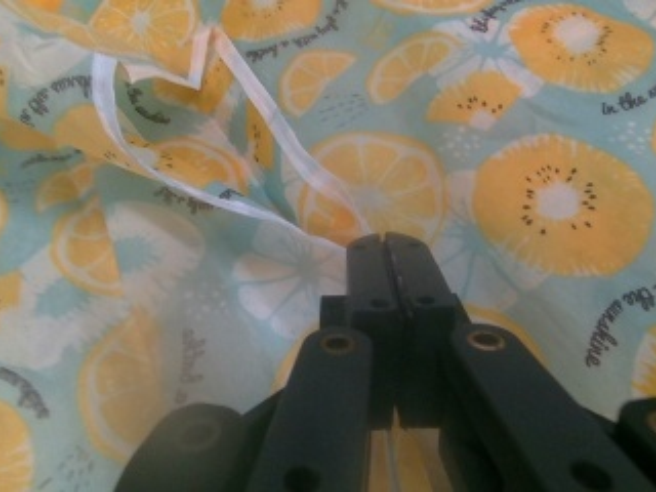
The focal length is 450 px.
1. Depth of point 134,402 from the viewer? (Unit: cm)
9.5
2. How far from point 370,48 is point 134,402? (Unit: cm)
13.4
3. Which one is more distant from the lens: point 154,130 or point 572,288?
point 154,130
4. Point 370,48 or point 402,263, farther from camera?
point 370,48
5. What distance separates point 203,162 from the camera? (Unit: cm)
13.9
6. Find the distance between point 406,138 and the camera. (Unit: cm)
13.8
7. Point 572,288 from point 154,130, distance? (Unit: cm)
13.2
